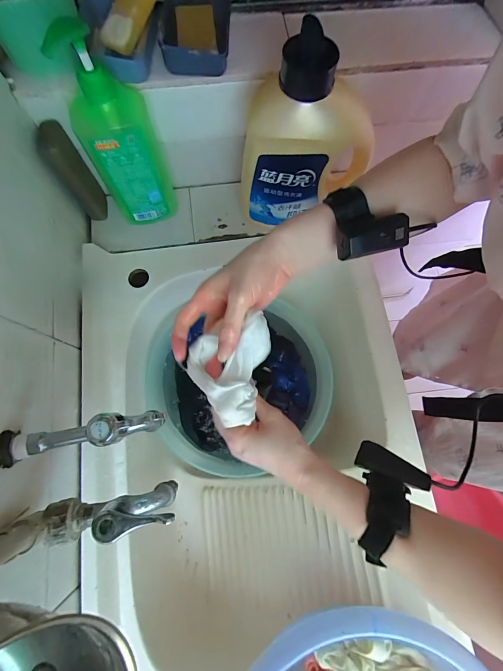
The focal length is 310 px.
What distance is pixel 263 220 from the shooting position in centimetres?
51.3

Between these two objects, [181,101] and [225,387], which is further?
[181,101]

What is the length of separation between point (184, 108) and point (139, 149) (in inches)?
3.79

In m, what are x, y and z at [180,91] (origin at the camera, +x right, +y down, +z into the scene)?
(-0.093, -0.318, 0.405)

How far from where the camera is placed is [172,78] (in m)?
0.392

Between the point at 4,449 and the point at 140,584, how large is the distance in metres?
0.381

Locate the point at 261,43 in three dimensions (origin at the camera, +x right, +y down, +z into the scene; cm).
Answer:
(1.5, -43.9, 46.8)

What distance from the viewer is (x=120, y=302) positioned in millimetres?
503

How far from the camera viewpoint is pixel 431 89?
0.448 meters

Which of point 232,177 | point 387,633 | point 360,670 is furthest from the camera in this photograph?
point 232,177

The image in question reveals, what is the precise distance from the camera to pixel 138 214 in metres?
0.510

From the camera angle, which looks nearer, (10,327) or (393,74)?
(10,327)

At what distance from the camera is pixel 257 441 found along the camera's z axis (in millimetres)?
339

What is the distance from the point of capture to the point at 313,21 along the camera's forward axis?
29.8cm

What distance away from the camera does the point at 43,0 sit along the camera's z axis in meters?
0.319

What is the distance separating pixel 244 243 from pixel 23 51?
13.74 inches

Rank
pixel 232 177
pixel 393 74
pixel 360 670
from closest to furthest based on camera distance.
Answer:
pixel 360 670, pixel 393 74, pixel 232 177

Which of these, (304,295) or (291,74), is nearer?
(291,74)

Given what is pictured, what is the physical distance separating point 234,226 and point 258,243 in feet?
0.806

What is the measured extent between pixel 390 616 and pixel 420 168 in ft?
1.492

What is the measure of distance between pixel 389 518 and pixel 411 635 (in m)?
0.133

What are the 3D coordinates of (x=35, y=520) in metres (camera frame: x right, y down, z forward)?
(-0.194, 0.167, 0.279)

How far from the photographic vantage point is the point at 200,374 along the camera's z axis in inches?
12.83
